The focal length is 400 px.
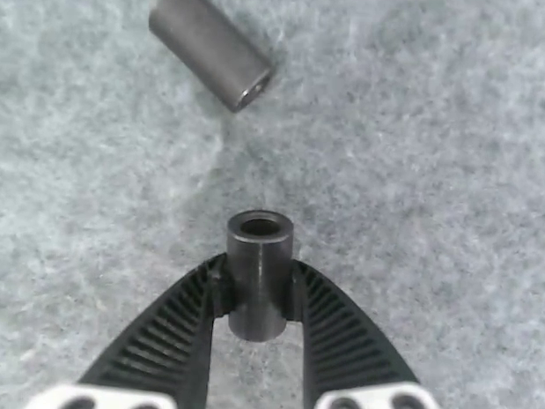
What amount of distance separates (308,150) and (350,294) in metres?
0.051

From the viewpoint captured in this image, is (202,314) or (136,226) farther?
(136,226)

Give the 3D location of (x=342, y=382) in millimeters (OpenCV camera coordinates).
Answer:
(14, 36, 80)

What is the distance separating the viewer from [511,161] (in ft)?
0.428

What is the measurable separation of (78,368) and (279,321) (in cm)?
7.5

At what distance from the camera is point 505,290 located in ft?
0.445

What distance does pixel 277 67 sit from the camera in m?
0.128

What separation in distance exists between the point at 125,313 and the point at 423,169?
11.1 cm

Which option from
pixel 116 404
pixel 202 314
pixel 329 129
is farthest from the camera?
pixel 329 129

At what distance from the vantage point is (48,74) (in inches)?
5.06

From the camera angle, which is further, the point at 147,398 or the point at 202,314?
the point at 202,314

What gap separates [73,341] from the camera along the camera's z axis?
0.450 ft

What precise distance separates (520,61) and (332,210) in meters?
0.078

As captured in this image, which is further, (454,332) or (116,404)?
(454,332)

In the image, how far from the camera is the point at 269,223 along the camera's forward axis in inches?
4.58

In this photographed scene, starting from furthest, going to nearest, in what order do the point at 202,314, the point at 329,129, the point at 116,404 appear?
1. the point at 329,129
2. the point at 202,314
3. the point at 116,404

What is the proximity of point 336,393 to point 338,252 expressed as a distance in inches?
2.42

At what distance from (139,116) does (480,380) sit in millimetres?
148

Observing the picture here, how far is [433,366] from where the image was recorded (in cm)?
13.9

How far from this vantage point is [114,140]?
131 millimetres

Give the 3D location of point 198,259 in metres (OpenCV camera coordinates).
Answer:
(-0.025, 0.019, 0.134)

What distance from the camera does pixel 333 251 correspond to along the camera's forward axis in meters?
0.134

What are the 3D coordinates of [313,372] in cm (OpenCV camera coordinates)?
(0.9, 3.6, 8.4)
